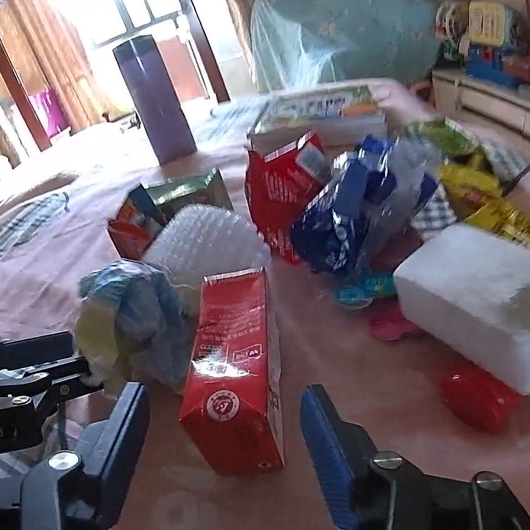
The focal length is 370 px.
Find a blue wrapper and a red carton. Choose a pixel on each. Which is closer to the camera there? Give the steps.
Blue wrapper: pixel (335, 228), depth ≈ 18.0 cm
Red carton: pixel (235, 364), depth ≈ 13.2 cm
Compare the depths: 13.2 < 18.0
Closer: red carton
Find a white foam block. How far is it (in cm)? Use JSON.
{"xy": [491, 306], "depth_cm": 10.2}
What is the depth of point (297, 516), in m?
0.121
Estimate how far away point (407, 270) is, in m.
0.141
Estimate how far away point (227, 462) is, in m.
0.135
